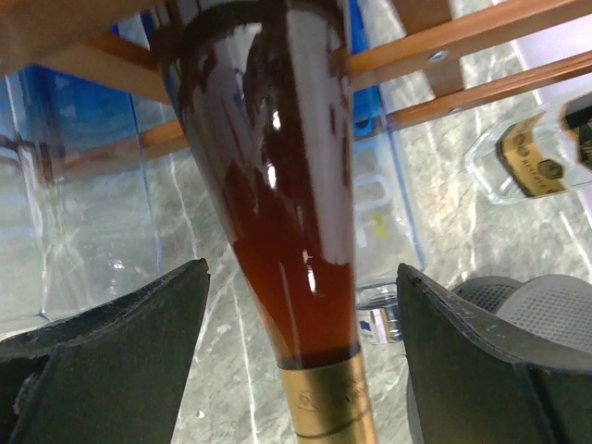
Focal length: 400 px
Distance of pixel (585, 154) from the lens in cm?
27.0 cm

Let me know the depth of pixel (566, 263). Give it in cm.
40.0 cm

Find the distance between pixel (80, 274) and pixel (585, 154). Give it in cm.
34.4 cm

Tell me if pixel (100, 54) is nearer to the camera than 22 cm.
yes

